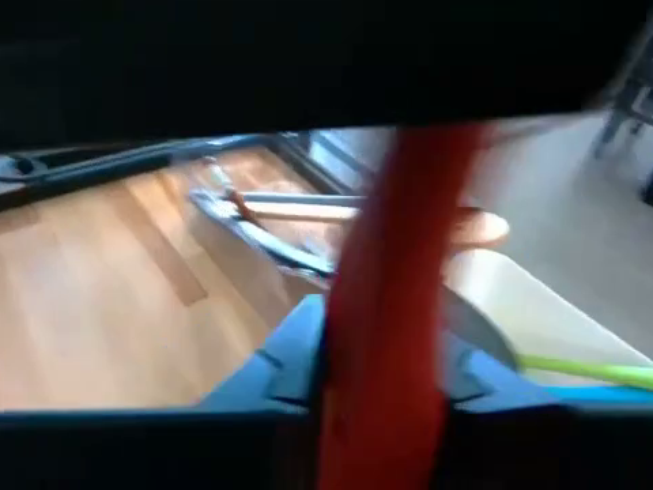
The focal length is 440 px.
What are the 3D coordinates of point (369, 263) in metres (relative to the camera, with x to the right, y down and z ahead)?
(0.007, 0.003, 0.068)

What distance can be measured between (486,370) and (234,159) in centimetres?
52.0

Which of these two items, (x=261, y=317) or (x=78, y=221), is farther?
(x=78, y=221)

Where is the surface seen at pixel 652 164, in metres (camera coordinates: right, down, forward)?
(1.968, -0.490, 2.692)

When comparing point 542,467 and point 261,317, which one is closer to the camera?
point 542,467

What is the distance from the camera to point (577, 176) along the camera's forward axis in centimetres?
247.0

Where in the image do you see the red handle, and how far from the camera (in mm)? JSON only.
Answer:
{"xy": [391, 294], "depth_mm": 66}

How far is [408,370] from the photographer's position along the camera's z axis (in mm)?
68

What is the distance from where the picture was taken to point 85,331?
34.2 centimetres

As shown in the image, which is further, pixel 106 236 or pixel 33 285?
pixel 106 236

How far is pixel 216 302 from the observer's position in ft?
1.255

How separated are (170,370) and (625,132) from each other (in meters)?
3.393

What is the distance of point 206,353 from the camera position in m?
0.344

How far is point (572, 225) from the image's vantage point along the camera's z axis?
2103 millimetres

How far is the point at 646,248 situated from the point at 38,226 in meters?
2.380

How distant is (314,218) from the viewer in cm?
39.0

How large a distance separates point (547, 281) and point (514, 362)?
173.4 cm

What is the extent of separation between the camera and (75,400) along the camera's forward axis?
30.0 cm
